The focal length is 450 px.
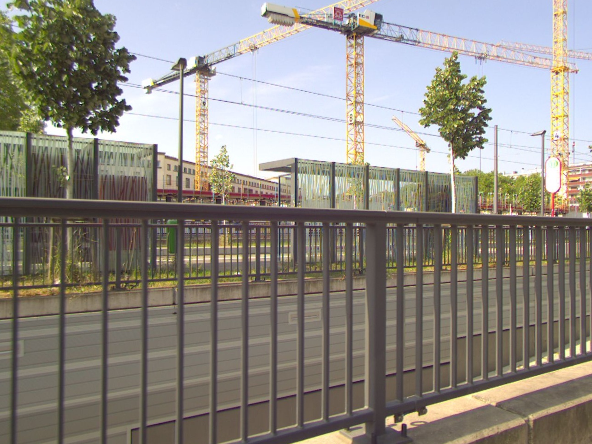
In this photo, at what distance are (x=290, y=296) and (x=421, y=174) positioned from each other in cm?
743

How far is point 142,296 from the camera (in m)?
6.99

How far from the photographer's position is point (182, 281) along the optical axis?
7.59 metres

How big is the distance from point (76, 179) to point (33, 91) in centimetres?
225

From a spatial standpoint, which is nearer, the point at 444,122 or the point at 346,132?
the point at 444,122

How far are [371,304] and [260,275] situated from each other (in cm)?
261

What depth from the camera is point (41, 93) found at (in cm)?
722

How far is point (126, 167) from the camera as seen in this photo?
9334 millimetres

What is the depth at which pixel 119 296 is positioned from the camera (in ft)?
22.3

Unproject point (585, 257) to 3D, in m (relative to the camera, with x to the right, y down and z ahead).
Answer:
(1.90, 0.22, 3.07)

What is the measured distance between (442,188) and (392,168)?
235 centimetres

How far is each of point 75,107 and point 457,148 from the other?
10096 millimetres

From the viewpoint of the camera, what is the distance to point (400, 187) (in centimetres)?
1367

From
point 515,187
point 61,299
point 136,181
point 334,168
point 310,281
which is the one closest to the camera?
point 61,299

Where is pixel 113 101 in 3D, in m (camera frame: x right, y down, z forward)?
(-3.43, -2.16, 8.36)

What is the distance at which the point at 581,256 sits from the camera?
3.05m

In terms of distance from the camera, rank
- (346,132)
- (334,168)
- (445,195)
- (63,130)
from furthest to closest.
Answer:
(346,132), (445,195), (334,168), (63,130)

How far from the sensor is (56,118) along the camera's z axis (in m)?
7.49

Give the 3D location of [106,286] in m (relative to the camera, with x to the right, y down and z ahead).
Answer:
(-2.87, 0.93, 6.76)

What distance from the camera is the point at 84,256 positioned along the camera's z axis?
8.96m

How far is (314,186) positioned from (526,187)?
120 feet

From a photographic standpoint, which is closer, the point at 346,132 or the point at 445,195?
the point at 445,195

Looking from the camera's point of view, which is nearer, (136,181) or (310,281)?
(310,281)
